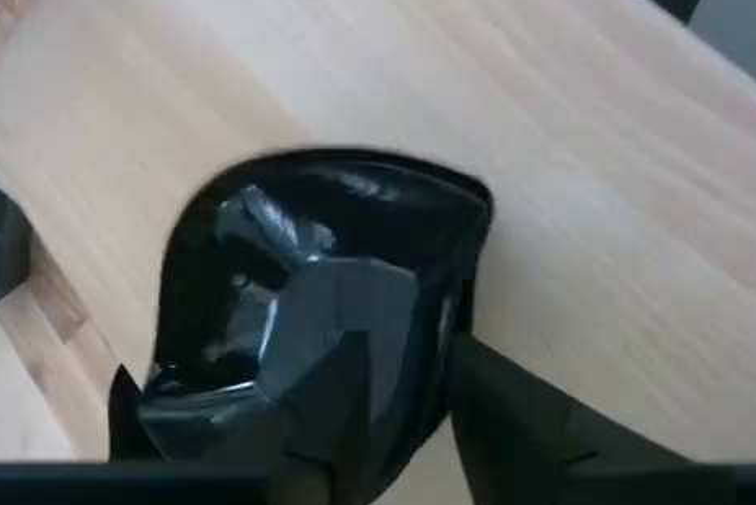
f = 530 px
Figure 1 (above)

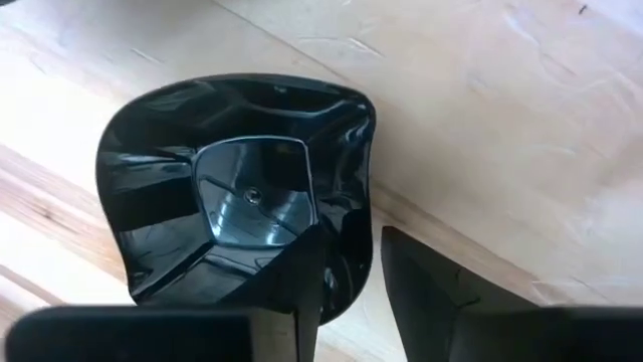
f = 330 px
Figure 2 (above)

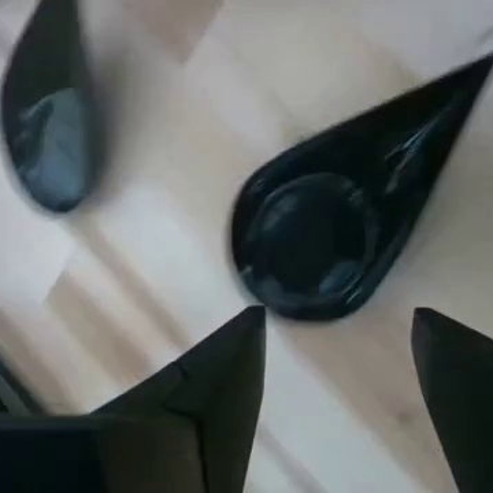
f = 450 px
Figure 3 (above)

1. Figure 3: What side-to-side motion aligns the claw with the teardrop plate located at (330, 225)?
left: 0.1 cm
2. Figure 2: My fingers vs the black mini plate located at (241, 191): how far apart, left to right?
left: 3.7 cm
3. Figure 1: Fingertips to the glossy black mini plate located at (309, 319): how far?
approximately 2.4 cm
